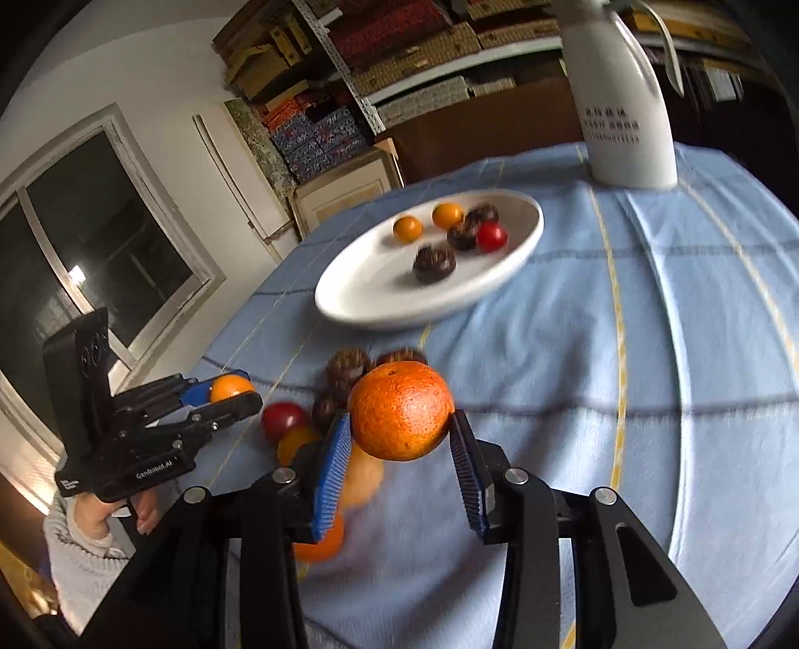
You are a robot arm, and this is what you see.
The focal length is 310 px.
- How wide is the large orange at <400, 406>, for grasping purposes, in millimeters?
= 41
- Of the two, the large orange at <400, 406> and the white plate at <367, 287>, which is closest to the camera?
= large orange
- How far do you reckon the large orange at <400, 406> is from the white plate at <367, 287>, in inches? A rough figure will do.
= 10
